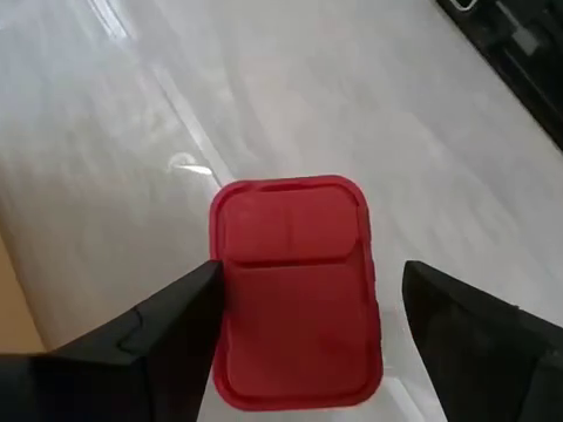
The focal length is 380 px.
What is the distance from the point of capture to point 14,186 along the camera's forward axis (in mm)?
200

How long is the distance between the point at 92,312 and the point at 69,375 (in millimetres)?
166

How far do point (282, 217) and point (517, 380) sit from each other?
0.221 ft

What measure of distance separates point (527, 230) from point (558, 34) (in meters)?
0.11

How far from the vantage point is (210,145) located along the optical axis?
20.4 cm

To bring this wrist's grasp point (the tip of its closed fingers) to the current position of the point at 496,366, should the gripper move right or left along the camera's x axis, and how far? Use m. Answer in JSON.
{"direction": "right", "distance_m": 0.028}

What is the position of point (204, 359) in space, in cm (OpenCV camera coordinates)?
(-1.8, 3.4, 8.6)

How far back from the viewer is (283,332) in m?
0.10

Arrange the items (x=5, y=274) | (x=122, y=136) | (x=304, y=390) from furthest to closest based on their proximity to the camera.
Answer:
(x=122, y=136)
(x=5, y=274)
(x=304, y=390)

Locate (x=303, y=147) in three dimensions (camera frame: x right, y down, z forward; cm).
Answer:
(1.2, -3.4, 20.4)

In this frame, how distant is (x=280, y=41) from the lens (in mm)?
218

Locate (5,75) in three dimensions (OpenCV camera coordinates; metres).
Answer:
(-0.156, -0.077, 0.214)

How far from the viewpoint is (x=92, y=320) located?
185mm

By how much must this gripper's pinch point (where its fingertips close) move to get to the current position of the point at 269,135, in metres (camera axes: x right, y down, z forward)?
(-0.017, -0.061, 0.096)

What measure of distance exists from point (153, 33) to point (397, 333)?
8.30 inches

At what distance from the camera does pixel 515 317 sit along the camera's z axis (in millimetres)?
71

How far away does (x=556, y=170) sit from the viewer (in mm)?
201

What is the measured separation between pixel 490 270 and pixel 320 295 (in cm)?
12.7

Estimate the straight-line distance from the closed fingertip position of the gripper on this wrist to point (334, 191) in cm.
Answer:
2.6

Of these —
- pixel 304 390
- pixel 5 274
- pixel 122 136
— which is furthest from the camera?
pixel 122 136

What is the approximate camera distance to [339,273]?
10.6cm

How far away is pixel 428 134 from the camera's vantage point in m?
0.20

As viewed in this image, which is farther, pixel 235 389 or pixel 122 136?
pixel 122 136

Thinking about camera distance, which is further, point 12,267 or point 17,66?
point 17,66

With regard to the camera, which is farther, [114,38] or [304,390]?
[114,38]

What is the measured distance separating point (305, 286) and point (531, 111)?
0.18 meters

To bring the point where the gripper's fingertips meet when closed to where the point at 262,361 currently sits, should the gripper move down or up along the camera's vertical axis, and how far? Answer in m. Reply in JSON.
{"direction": "down", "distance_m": 0.021}
